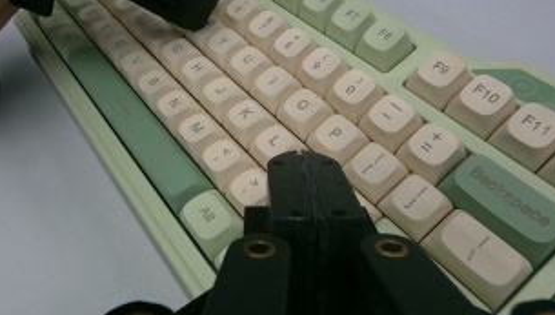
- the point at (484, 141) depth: 143 millimeters
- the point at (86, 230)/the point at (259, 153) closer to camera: the point at (259, 153)
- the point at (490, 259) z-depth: 118 millimeters
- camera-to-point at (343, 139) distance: 148 millimeters
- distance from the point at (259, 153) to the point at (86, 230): 90 millimeters
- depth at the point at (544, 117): 133 millimeters
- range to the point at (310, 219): 74 millimeters
